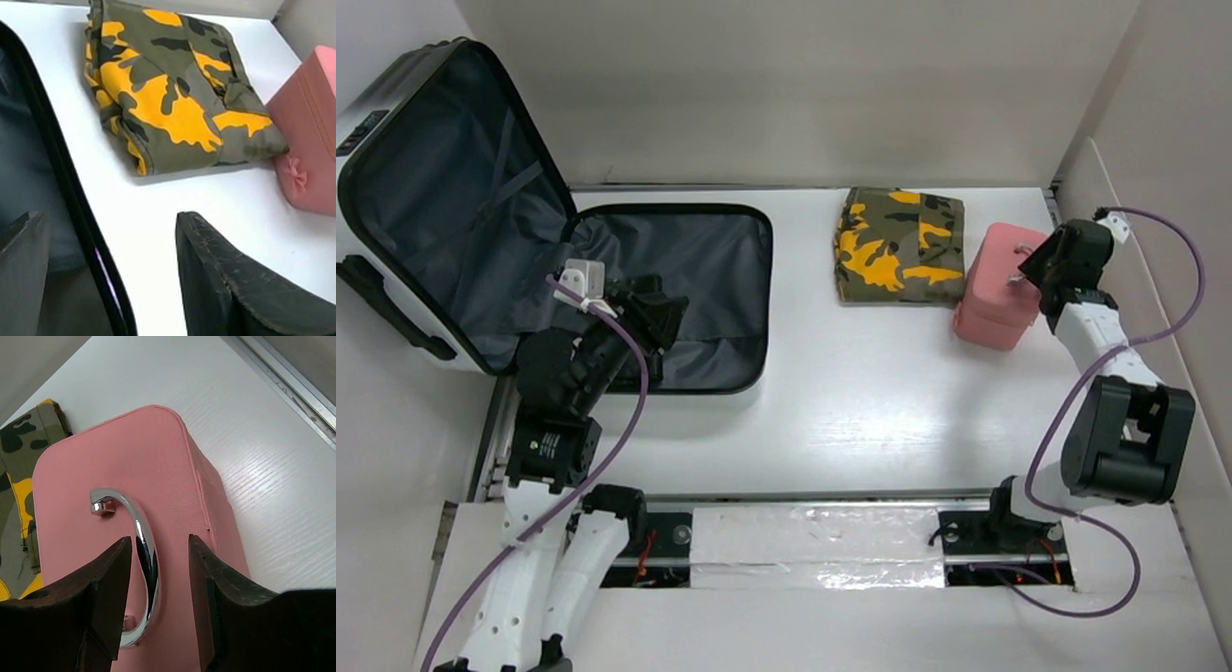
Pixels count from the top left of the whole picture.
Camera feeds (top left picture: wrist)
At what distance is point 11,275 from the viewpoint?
10.3cm

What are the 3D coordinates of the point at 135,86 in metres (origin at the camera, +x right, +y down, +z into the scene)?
(-0.042, -0.103, 0.632)

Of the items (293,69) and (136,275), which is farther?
(293,69)

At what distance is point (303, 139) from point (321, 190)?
0.073 metres

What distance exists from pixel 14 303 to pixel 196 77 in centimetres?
63.0

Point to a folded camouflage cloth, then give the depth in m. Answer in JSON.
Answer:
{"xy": [177, 88], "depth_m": 0.669}

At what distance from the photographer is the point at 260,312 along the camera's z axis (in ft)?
0.245

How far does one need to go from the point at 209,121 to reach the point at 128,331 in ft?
1.166

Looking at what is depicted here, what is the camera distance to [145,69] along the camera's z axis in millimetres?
658

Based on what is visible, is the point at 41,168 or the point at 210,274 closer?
the point at 210,274

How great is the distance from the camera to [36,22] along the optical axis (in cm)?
68.3

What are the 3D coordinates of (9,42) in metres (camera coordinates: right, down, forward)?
(-0.156, -0.123, 0.482)

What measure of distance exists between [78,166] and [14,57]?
5.80 inches

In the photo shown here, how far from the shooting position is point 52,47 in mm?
668

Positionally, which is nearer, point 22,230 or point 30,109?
point 22,230

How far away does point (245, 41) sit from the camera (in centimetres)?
92.3

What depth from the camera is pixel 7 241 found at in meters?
0.112

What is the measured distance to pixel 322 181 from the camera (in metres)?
0.664
